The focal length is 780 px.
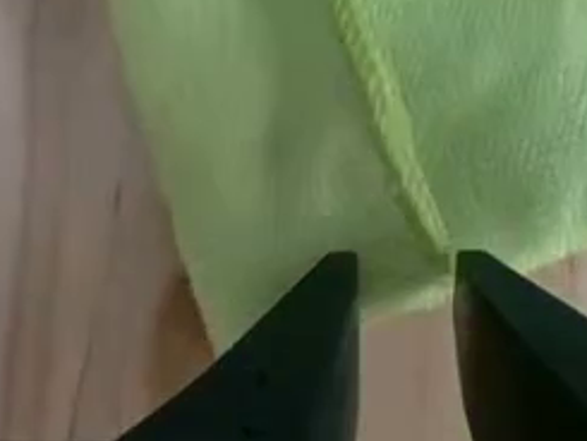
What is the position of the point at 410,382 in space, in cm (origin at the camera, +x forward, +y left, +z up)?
(12.8, -1.9, -2.6)

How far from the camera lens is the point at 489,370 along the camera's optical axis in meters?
0.087

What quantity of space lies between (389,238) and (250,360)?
57 mm

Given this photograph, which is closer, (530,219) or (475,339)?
(475,339)

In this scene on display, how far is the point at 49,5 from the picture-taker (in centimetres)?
12.6

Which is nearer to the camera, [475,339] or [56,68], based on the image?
[475,339]

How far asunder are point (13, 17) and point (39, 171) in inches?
0.98

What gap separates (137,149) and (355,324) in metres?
0.057

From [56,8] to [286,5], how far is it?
0.038 m

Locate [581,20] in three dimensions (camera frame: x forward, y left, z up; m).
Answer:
(0.129, -0.050, 0.034)

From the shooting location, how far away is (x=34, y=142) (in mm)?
125

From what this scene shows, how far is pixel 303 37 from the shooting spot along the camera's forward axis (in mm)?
127

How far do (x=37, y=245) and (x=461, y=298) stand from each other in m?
0.065

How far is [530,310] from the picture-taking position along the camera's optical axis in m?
0.083

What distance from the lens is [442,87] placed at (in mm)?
128

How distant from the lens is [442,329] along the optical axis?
130 millimetres

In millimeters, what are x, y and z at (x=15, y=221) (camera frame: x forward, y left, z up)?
(121, 42, 0)

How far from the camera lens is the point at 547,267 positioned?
130 mm

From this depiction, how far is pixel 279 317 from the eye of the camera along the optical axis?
8.4 centimetres

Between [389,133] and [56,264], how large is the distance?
0.056m
